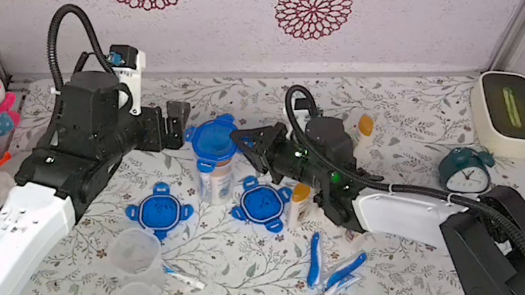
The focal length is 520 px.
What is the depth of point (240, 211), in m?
1.005
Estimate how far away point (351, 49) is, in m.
1.237
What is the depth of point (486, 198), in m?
0.556
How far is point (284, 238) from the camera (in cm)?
97.3
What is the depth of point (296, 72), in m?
1.280
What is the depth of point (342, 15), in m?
1.170
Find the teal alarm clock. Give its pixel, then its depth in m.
(466, 170), 0.994 m
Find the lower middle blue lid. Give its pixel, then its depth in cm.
(264, 204), 102.0 cm
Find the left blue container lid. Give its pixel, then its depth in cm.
(161, 212), 101.2 cm
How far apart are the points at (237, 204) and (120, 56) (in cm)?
44.4
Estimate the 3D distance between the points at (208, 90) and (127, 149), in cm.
56.6
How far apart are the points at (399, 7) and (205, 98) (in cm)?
48.0
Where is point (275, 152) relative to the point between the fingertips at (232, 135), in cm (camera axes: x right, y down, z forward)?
6.6, 2.6, -7.9
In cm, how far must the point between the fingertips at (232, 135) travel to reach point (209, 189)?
13.2
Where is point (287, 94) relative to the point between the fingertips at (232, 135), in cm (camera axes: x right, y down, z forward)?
8.1, -6.4, -11.3
